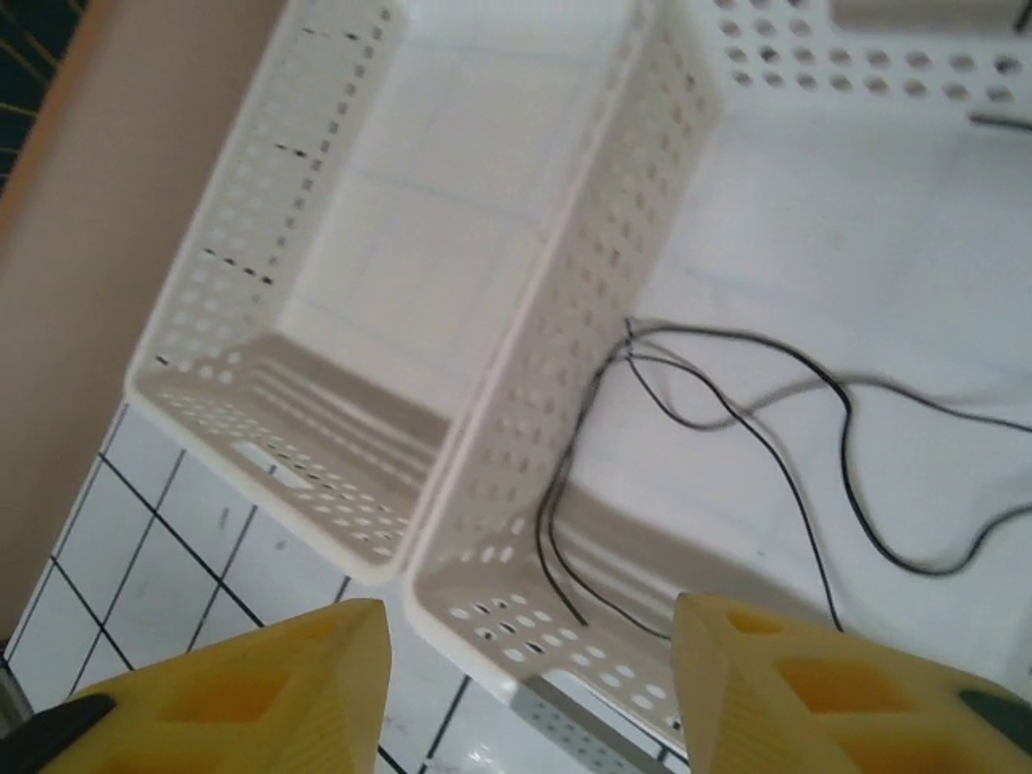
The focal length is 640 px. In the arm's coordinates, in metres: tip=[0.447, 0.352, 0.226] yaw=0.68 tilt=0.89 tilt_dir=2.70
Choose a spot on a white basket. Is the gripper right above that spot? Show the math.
White basket: pixel (794, 173)
Going straight down, the gripper lands at: (762, 604)
Error right in the image ≈ 0.040 m
Error up in the image ≈ 0.191 m
Image right, in the arm's axes = (cos(yaw), sin(yaw)) = (cos(0.68), sin(0.68)) = (0.778, 0.629)
Image up, in the arm's axes = (-sin(yaw), cos(yaw)) = (-0.629, 0.778)
Move = error right × image right + error up × image up = 0.040 × (0.778, 0.629) + 0.191 × (-0.629, 0.778) = (-0.089, 0.174) m
Goal = tip + move = (0.447, 0.352) + (-0.089, 0.174) = (0.358, 0.526) m
Length of the move = √((-0.089)² + 0.174²) = 0.195 m
Lined up (within 0.02 m)? 0.195 ≥ 0.02, so no
